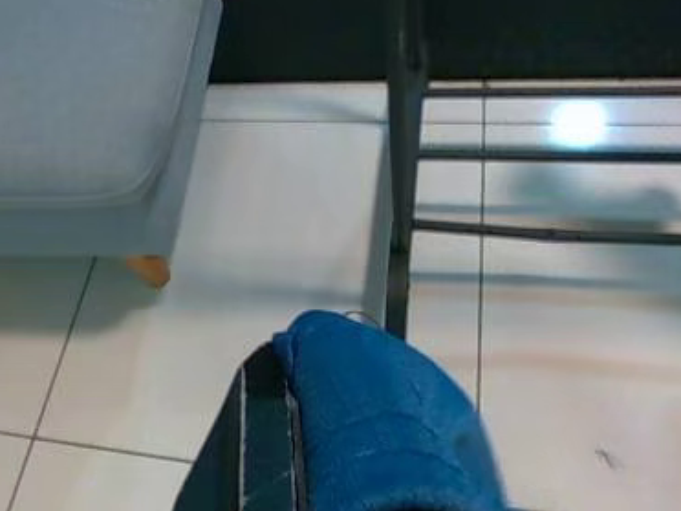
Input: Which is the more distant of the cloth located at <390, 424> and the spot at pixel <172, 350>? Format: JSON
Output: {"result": "spot at pixel <172, 350>"}
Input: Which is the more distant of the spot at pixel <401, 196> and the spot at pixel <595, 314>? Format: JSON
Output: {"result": "spot at pixel <595, 314>"}
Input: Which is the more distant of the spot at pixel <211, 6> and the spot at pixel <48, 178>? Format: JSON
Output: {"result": "spot at pixel <211, 6>"}
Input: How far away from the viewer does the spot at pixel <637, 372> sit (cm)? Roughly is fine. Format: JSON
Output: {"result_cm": 93}
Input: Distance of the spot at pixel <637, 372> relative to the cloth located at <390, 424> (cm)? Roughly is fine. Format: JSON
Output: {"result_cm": 93}
